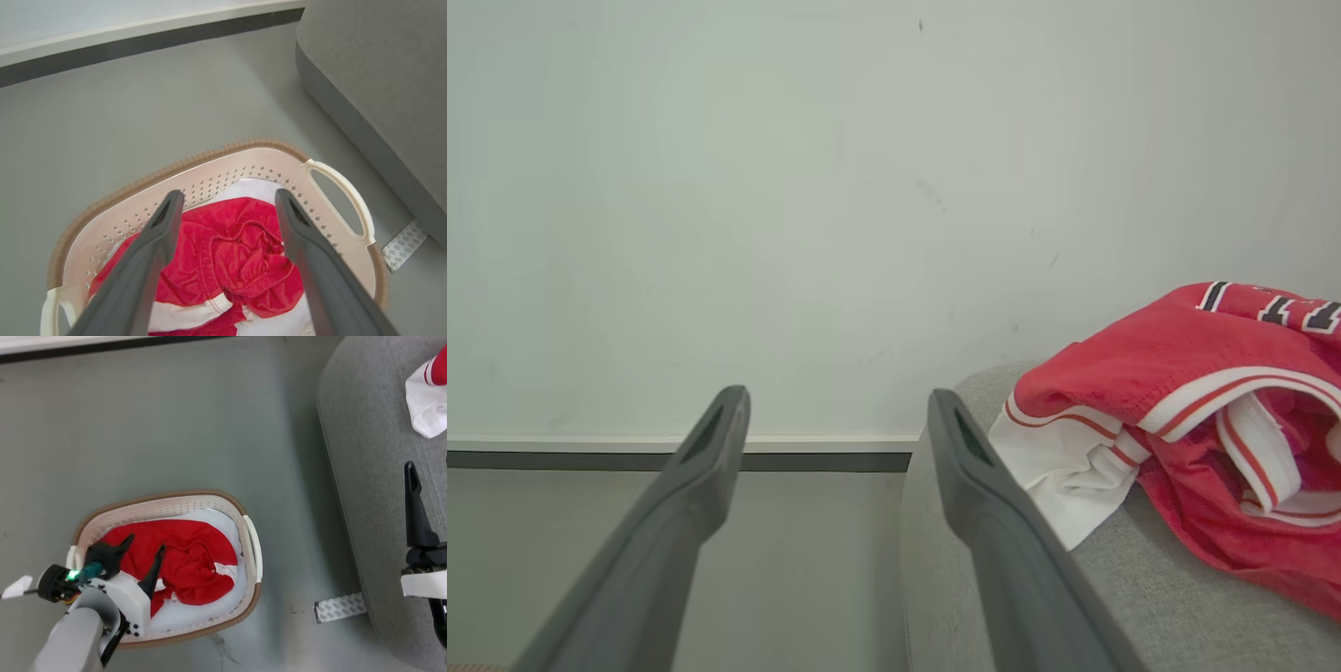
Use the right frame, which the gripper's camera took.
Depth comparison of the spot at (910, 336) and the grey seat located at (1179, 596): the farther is the spot at (910, 336).
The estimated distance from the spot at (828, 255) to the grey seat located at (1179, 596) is 0.472 m.
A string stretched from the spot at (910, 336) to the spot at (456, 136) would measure 0.586 m.
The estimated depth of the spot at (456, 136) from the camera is 0.470 m.
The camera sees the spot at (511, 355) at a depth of 0.592 m.
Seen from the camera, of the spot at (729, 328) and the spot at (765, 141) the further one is the spot at (729, 328).
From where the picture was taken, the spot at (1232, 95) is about 0.518 m away.
